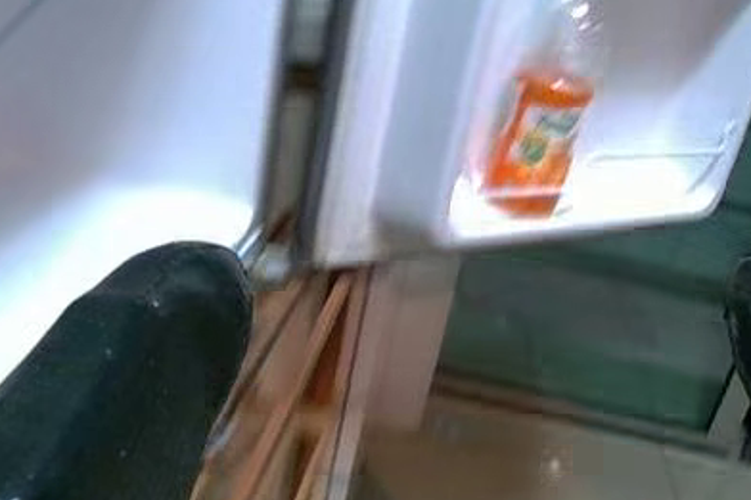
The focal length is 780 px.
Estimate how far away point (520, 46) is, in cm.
52.4
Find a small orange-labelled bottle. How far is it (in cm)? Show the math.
Position in the image: (554, 85)
Endpoints: (517, 71), (592, 94)
Size in the image = √((592 - 517)² + (94 - 71)²) = 78 px
True size ≈ 5.3 cm
Depth = focal length · true size / size in the image = 780 · 5.3 / 78 = 53.0 cm
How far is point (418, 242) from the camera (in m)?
0.507
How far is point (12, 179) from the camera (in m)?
0.489
